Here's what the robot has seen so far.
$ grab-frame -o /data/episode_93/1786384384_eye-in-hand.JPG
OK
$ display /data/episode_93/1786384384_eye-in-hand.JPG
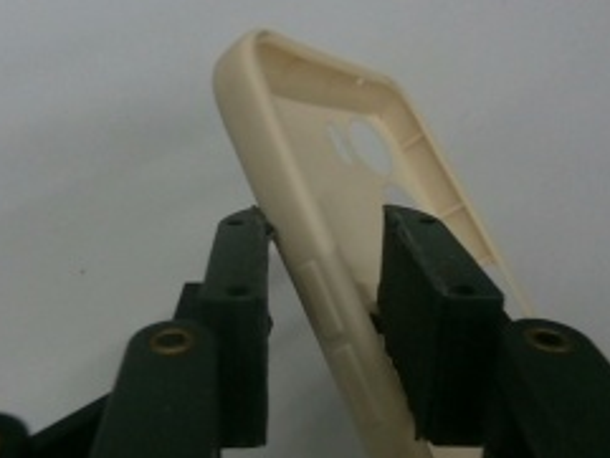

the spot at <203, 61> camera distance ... 23.7 cm
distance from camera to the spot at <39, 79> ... 20.9 cm
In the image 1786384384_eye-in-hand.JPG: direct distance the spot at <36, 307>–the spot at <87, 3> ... 13.3 cm
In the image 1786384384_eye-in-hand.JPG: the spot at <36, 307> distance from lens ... 17.9 cm
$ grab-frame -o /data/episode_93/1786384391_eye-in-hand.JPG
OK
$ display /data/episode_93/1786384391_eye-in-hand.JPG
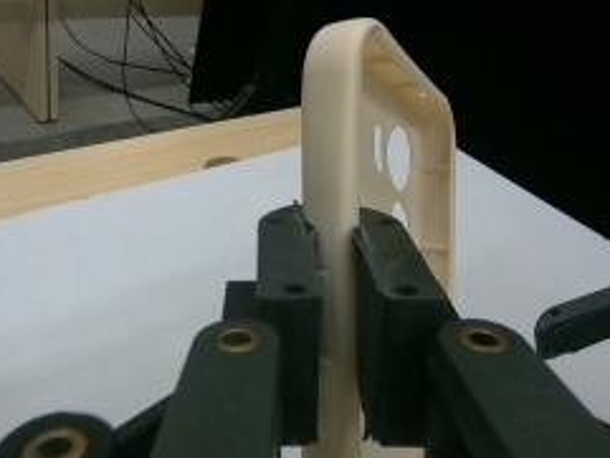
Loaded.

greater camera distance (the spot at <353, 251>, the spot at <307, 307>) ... The spot at <353, 251>
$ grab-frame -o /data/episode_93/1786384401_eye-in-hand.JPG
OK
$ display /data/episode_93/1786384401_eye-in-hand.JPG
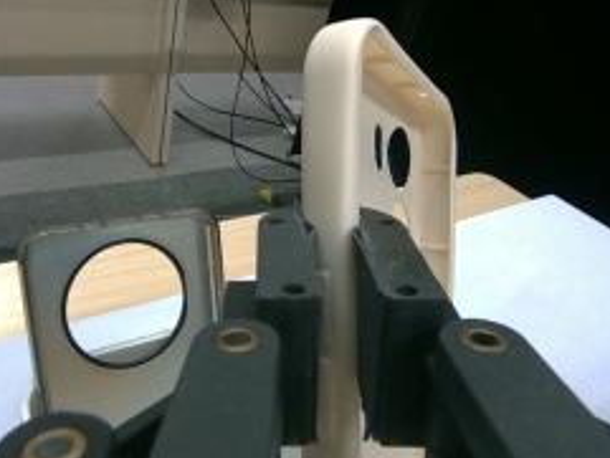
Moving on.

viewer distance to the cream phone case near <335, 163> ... 11.0 cm
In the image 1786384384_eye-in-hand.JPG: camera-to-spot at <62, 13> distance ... 22.3 cm
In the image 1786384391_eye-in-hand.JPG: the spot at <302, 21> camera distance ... 138.2 cm
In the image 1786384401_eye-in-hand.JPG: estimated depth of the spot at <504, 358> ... 6.9 cm
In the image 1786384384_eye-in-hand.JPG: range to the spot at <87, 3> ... 22.9 cm
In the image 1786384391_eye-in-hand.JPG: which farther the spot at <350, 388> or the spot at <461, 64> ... The spot at <461, 64>
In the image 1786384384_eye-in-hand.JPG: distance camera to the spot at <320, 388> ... 20.1 cm
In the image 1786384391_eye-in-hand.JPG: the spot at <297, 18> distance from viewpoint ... 137.7 cm
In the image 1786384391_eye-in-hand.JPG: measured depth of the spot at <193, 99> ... 162.5 cm
